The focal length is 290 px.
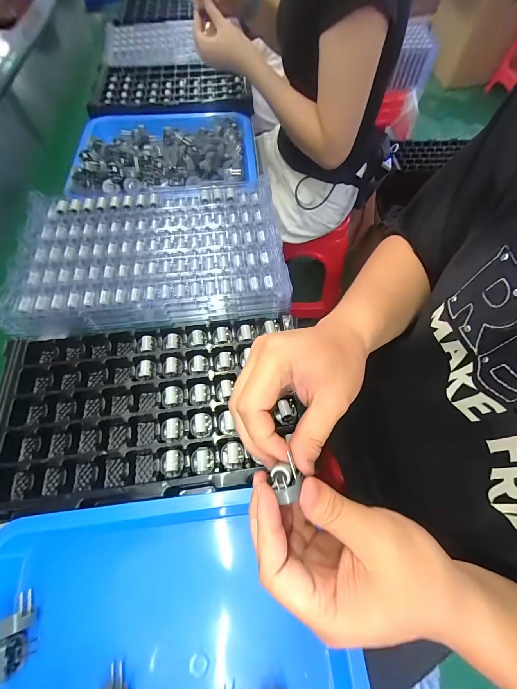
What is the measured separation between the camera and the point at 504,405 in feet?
0.73

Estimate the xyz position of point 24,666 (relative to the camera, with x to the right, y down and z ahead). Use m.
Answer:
(-0.199, 0.274, 0.250)

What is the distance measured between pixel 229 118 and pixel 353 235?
0.50m

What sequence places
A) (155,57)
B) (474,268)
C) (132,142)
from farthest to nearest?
(155,57)
(132,142)
(474,268)

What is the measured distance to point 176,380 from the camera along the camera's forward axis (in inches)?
13.93

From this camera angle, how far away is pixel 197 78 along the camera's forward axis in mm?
699

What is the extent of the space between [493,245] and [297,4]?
0.56 m

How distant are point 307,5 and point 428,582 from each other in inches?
31.21

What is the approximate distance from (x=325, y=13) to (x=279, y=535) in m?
0.85

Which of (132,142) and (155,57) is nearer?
(132,142)

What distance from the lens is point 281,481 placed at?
0.632 feet

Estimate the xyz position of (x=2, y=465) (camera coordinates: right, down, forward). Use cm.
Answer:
(-26.4, 12.5, 30.2)

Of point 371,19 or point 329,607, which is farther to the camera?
point 371,19

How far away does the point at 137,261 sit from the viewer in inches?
16.08

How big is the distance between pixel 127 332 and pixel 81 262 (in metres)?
0.12

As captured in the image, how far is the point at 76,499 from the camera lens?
0.945 feet

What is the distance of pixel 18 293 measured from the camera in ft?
1.23

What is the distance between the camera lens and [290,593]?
0.532 ft

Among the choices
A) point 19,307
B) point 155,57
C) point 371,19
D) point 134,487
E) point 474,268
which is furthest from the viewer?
point 155,57

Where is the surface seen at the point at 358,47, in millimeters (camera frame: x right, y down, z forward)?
(161, -478, 471)

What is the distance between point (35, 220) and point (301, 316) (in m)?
0.89

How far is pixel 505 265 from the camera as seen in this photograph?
0.21m

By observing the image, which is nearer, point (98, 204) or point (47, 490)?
point (47, 490)
